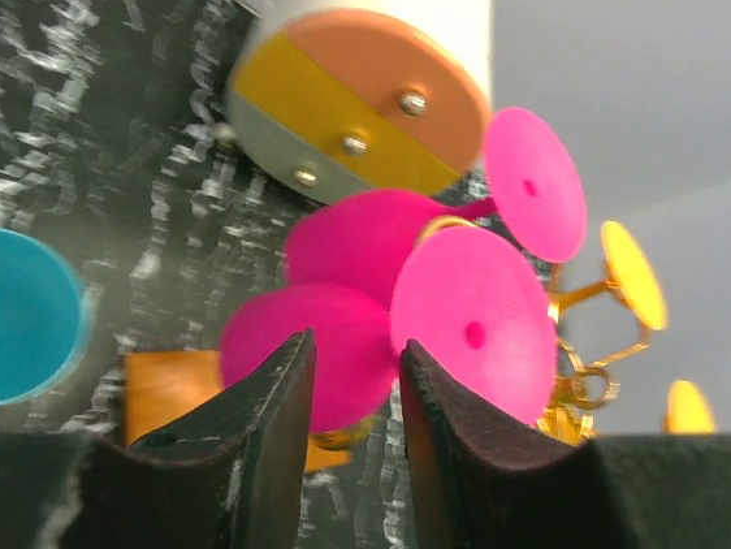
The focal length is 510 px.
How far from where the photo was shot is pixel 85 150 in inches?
17.26

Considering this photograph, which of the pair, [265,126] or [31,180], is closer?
[31,180]

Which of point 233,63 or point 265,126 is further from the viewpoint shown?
point 233,63

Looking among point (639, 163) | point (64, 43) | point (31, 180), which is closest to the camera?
point (31, 180)

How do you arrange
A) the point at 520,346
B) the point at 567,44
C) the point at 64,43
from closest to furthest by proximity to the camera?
the point at 520,346 → the point at 64,43 → the point at 567,44

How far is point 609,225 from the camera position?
325mm

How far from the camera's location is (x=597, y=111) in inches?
29.73

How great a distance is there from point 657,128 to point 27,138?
80.9 centimetres

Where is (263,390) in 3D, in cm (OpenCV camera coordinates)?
(-2.0, 2.3, 9.8)

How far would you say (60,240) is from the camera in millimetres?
407

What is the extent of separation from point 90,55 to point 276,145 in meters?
0.186

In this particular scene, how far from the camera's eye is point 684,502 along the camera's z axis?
31 millimetres

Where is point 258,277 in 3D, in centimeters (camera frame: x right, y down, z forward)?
(-11.0, 0.4, 52.2)

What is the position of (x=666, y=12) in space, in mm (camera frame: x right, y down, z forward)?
(359, -312, 606)

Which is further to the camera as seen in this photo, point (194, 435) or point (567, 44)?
point (567, 44)

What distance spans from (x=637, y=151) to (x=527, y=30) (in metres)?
0.305

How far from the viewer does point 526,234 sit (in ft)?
0.728

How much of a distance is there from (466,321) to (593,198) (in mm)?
873

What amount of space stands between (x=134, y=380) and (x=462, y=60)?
0.361 metres

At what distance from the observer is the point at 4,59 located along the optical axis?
0.414m

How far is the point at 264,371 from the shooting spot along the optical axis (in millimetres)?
111

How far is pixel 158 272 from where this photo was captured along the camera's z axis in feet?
1.488

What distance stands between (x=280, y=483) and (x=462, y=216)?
199mm
